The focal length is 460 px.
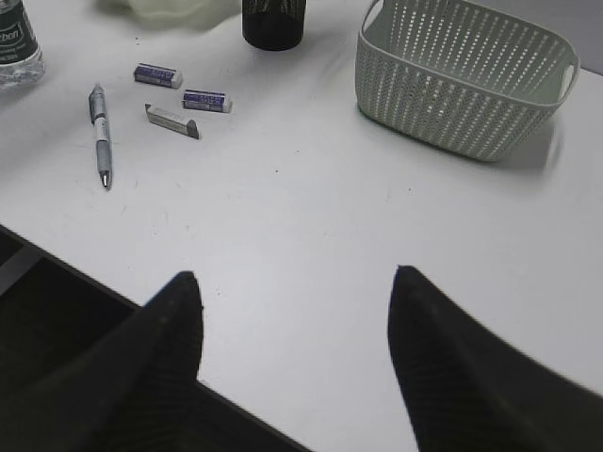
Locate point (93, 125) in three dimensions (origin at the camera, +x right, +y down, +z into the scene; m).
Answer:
(-0.205, -0.082, 0.456)

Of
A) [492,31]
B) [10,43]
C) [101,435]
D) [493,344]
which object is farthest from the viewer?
[492,31]

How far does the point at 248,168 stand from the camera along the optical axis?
44.1 cm

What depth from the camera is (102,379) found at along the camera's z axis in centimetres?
7.2

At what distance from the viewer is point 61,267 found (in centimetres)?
37.4

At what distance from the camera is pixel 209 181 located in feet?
1.397

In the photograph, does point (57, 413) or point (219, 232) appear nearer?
point (57, 413)

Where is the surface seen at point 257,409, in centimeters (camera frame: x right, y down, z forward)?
(-3.1, 13.4, 31.1)

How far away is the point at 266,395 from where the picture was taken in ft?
1.038

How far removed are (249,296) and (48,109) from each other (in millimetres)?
288

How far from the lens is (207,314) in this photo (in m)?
0.348

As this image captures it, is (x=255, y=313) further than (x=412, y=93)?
No

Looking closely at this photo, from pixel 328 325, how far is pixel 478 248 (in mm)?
156

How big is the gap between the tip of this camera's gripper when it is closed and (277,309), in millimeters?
240

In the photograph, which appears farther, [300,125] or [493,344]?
[300,125]

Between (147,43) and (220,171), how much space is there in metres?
0.219

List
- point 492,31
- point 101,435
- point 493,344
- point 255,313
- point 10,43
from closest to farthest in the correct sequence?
point 101,435, point 493,344, point 255,313, point 10,43, point 492,31

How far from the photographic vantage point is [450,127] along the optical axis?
45.2 cm

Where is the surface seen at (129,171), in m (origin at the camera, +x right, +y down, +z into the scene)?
(-0.159, -0.034, 0.424)

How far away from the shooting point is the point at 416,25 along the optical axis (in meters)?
0.530

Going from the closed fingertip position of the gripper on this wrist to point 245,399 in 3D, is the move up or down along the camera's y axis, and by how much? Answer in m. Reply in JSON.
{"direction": "down", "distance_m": 0.103}

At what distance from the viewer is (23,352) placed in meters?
0.989

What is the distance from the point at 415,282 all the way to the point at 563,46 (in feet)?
1.539

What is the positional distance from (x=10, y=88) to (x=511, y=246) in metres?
0.512

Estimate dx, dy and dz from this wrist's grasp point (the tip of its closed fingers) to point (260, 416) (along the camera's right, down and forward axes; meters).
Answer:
(-0.027, 0.112, 0.187)

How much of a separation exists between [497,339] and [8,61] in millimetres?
511

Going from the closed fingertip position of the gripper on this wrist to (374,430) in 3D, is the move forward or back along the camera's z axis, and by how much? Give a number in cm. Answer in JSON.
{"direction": "forward", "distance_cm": 18.8}
